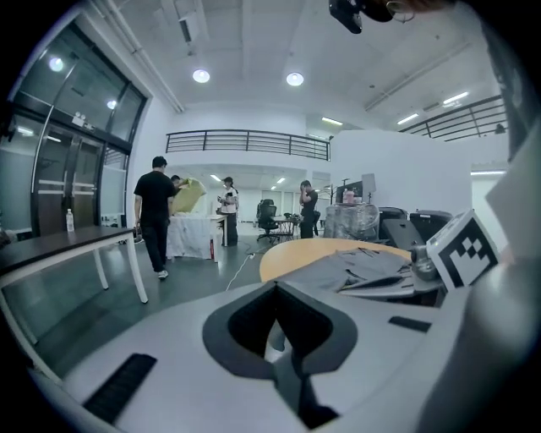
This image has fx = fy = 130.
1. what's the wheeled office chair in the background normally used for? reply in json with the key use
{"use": "sitting on, usually at a desk"}
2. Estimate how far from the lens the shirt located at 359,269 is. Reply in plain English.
0.44 m or so.
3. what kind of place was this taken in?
it's a big indoor workspace with white walls, a high ceiling and a railed upper level.
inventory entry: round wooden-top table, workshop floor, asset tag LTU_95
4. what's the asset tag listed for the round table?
it's LTU_95
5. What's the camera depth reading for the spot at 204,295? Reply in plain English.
Depth: 1.18 m.
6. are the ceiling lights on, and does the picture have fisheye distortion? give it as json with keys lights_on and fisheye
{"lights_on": true, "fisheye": true}
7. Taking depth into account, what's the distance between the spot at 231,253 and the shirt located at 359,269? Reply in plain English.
It comes to 2.48 m.
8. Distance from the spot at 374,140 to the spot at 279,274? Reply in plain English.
Roughly 3.67 m in a straight line.
